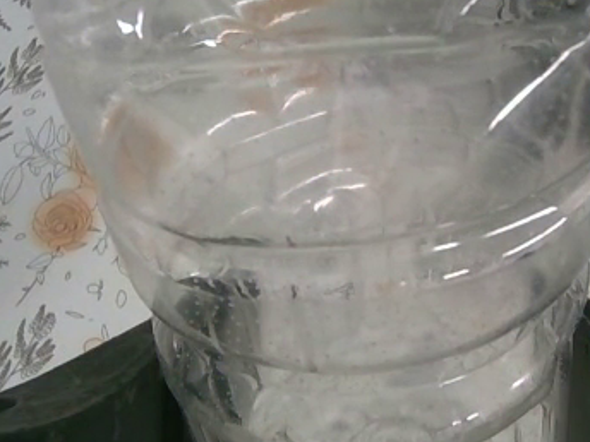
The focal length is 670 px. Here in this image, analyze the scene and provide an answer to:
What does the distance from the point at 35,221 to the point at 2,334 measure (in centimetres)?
5.5

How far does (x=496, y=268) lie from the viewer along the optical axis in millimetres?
80

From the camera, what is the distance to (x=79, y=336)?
0.34 metres

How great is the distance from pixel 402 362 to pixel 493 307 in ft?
0.04

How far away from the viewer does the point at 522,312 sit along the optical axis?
0.08 meters

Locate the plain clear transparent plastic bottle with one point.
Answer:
(357, 215)

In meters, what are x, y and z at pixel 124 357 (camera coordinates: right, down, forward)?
(-0.024, 0.019, 0.099)

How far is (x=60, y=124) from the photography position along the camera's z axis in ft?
1.19

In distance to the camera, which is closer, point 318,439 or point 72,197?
point 318,439

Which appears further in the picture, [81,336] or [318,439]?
[81,336]

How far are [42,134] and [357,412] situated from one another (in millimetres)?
323

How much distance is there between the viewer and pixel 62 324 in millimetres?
338

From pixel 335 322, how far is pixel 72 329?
0.29 meters

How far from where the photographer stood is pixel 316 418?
0.07 meters

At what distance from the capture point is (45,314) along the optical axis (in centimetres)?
33.8

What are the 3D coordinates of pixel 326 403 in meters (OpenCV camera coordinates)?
(0.004, 0.020, 0.075)

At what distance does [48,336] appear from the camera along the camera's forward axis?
1.102ft
